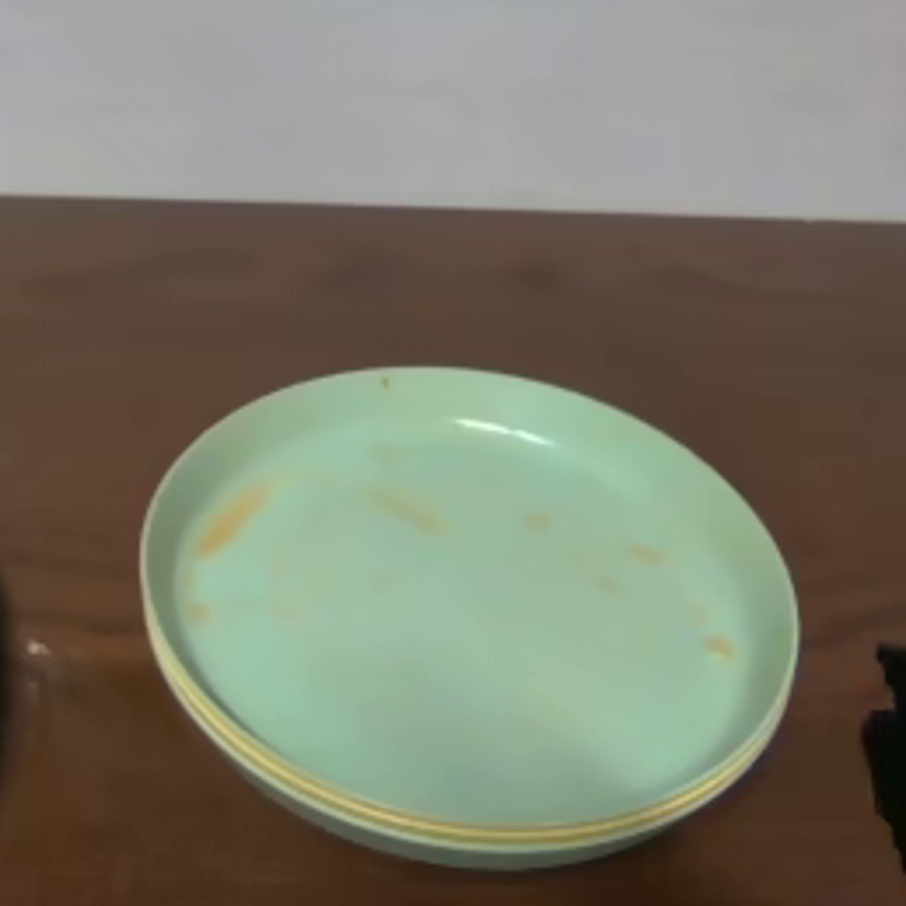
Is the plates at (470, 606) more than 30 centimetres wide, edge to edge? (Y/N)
N

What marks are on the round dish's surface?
orange-brown stains or smudges

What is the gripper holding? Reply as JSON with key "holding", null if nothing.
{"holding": null}

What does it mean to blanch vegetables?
boil briefly, then chill in ice water

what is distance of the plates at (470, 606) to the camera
roughly 33.8 centimetres

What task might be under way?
possibly handling or stacking plates

